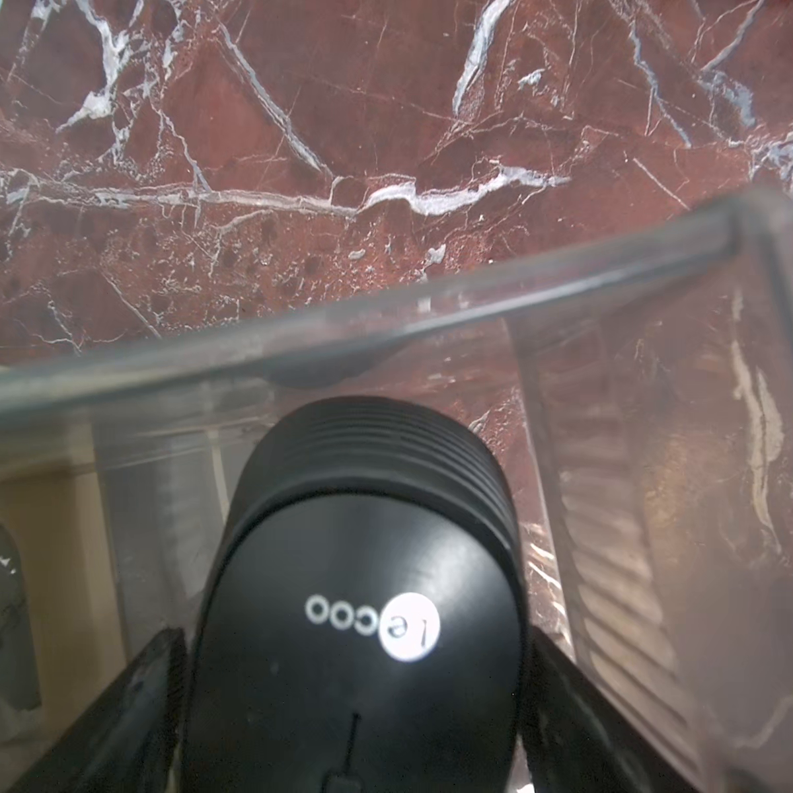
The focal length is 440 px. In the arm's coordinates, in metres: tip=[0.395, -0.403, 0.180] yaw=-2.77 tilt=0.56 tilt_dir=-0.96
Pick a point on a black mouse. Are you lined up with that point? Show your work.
Black mouse: pixel (365, 523)
Going straight down, the gripper lands at: (347, 645)
Offset right in the image ≈ 0.006 m
Offset up in the image ≈ 0.028 m
Image right, in the arm's axes = (cos(yaw), sin(yaw)) = (cos(-2.77), sin(-2.77)) = (-0.932, -0.363)
Image up, in the arm's axes = (-sin(yaw), cos(yaw)) = (0.363, -0.932)
Move = offset right · image right + offset up · image up = 0.006 · (-0.932, -0.363) + 0.028 · (0.363, -0.932) = (0.005, -0.028) m
New position = tip + move = (0.395, -0.403) + (0.005, -0.028) = (0.400, -0.431) m
Distance to move = √(0.005² + (-0.028)²) = 0.028 m
Lined up (within 0.02 m)? 0.028 ≥ 0.02, so no
